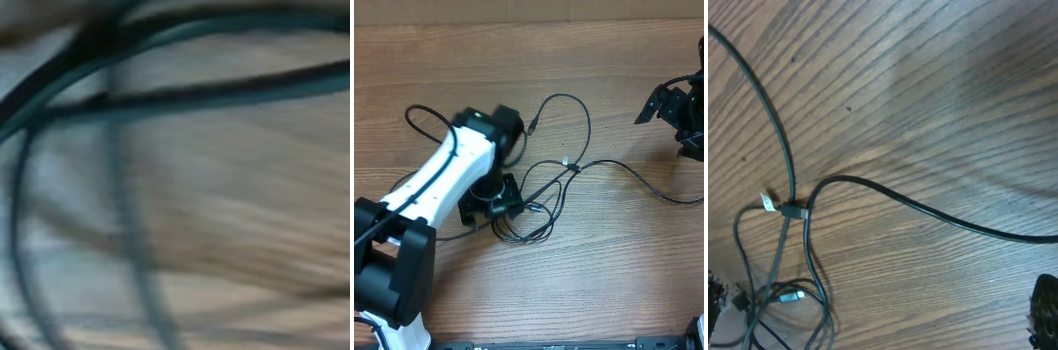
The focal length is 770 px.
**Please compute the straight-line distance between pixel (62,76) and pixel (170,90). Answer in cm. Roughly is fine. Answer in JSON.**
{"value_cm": 2}

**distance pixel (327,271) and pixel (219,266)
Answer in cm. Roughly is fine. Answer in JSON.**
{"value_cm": 2}

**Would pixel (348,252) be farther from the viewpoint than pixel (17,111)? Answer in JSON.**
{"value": true}

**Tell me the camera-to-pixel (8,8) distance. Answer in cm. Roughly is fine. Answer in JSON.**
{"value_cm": 12}

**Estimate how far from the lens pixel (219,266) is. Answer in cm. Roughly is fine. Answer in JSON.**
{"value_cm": 16}

